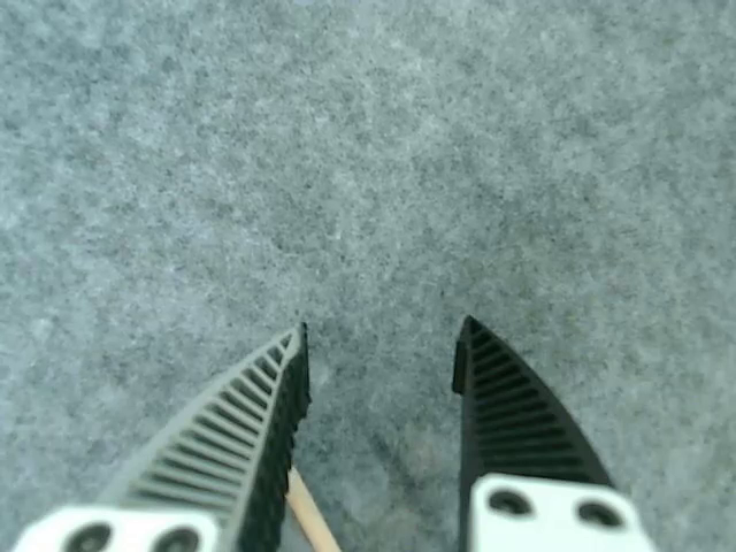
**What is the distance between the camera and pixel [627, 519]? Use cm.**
It's 7.1 centimetres away.

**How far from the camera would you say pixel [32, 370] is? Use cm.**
That's 11.8 centimetres.

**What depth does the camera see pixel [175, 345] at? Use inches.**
Approximately 4.9 inches.

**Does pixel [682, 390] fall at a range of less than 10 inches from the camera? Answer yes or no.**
yes

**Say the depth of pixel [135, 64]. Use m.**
Pixel [135, 64] sits about 0.120 metres away.

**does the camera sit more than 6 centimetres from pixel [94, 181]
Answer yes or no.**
yes

